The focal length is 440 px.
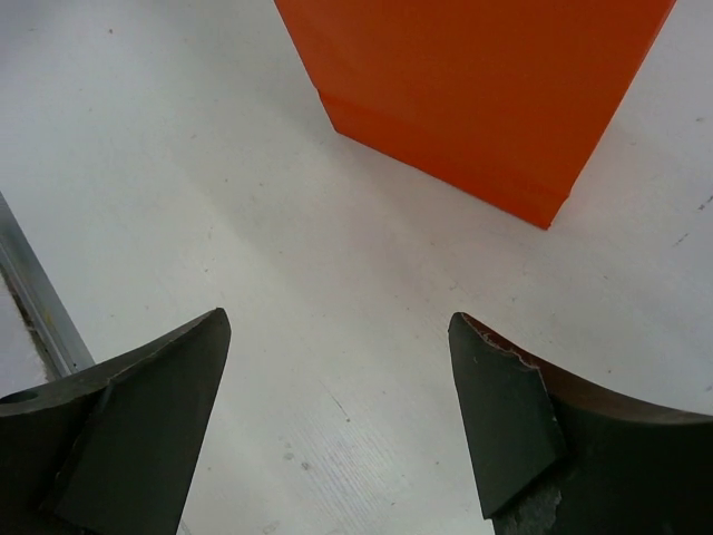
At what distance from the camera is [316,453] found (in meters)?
0.34

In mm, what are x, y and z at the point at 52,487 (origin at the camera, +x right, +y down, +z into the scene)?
(-46, 32, 65)

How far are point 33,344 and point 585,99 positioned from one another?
1.616ft

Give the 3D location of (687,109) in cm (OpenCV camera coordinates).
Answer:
(26.4, -13.1, 34.4)

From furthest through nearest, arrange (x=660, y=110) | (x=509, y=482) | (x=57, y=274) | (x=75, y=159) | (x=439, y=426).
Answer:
(x=75, y=159), (x=57, y=274), (x=660, y=110), (x=439, y=426), (x=509, y=482)

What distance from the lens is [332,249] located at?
378 millimetres

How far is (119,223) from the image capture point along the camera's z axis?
17.03 inches

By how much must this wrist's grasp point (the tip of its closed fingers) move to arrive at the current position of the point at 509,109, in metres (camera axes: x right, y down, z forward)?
(0.092, -0.109, 0.095)

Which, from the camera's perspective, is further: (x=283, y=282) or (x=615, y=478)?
(x=283, y=282)

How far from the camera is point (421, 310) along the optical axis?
34.8cm

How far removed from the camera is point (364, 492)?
32.2 cm

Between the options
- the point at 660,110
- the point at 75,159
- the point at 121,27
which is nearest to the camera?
the point at 660,110

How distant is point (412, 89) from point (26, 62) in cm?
51.6

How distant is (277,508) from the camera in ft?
1.09

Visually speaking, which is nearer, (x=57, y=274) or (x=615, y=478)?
(x=615, y=478)

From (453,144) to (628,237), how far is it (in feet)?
0.50

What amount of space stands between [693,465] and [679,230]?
0.35m

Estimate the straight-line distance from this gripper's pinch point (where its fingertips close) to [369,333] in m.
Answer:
0.21

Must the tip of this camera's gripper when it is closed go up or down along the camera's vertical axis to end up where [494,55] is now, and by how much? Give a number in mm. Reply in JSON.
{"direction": "up", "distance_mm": 124}

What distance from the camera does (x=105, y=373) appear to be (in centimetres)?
8.9

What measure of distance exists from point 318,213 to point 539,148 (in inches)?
7.66

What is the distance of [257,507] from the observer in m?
0.34

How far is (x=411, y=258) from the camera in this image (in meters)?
0.36

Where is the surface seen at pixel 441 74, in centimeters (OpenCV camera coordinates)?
(4.9, -11.6, 25.1)

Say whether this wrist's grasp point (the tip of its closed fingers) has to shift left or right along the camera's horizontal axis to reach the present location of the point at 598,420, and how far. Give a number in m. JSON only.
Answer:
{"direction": "right", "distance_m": 0.041}

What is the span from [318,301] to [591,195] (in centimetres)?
23.6

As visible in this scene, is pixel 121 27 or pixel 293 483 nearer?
pixel 293 483
